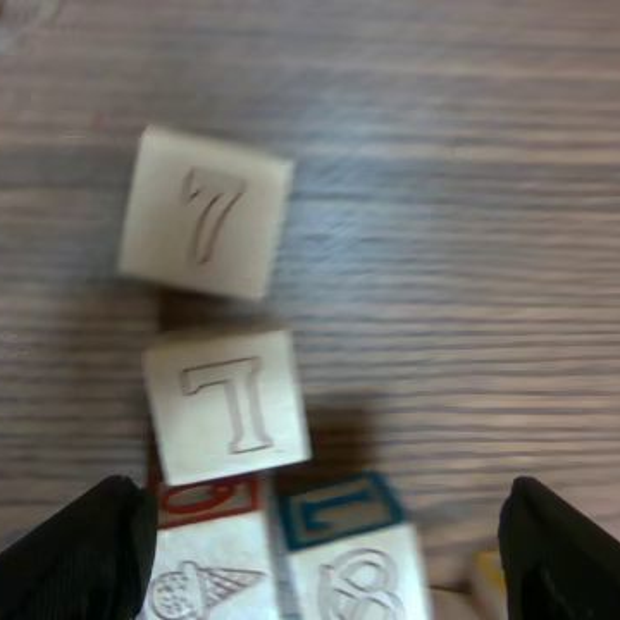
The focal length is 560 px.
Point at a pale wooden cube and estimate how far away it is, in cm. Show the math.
Location: (209, 186)
Endpoints: (130, 199), (280, 231)
Size in pixels = √((280 - 130)² + (231 - 199)²) = 153 px
Actual size ≈ 3.0 cm
Distance = focal length × actual size / size in pixels = 560 × 3.0 / 153 = 11.0 cm
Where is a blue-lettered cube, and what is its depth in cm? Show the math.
Location: (353, 550)
Endpoints: (290, 563), (417, 543)
Size in pixels = √((417 - 290)² + (563 - 543)²) = 129 px
Actual size ≈ 2.9 cm
Distance = focal length × actual size / size in pixels = 560 × 2.9 / 129 = 12.6 cm
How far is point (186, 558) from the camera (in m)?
0.121
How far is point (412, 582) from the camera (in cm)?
12.9
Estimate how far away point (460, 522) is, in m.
0.162
